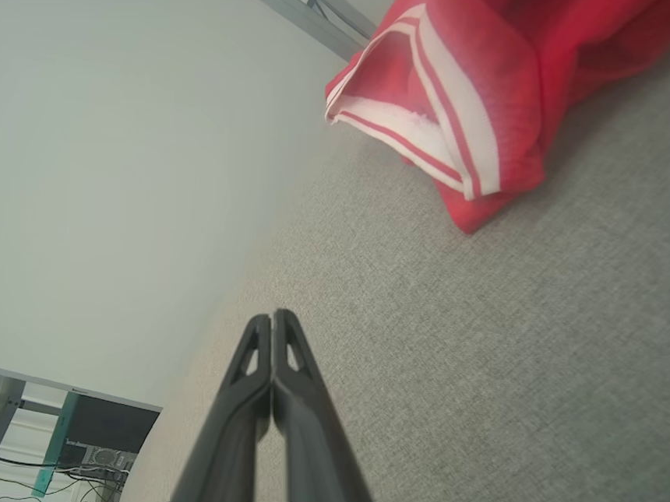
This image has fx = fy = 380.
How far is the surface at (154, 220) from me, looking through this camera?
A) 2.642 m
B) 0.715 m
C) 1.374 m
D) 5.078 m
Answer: B
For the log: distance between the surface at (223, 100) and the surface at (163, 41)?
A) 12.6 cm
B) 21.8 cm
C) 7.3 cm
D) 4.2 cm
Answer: A
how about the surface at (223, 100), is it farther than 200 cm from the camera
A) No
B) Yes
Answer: A
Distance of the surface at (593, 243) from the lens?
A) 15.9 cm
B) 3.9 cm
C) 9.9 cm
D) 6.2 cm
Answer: A
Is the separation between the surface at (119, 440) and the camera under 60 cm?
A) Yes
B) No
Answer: B
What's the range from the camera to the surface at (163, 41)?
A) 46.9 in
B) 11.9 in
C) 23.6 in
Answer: C
